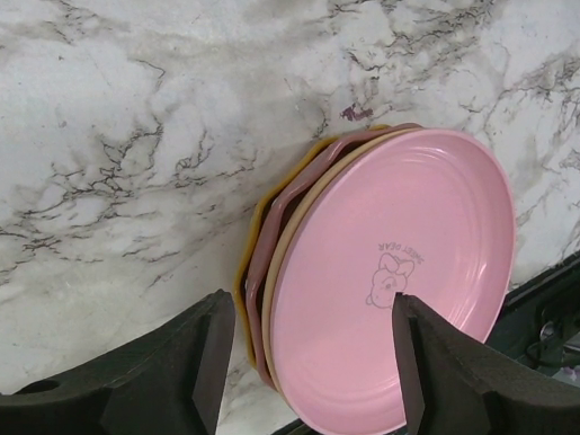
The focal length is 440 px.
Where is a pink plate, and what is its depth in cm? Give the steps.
Pixel: (415, 220)
Edges: (283, 390), (499, 167)
Apparent size = √((499 - 283)² + (390 - 167)²) = 310 px
Real size ≈ 19.2 cm
Distance = focal length × real size / apparent size = 440 × 19.2 / 310 = 27.3 cm
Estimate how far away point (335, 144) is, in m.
0.238
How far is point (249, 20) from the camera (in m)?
0.241
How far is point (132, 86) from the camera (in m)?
0.217
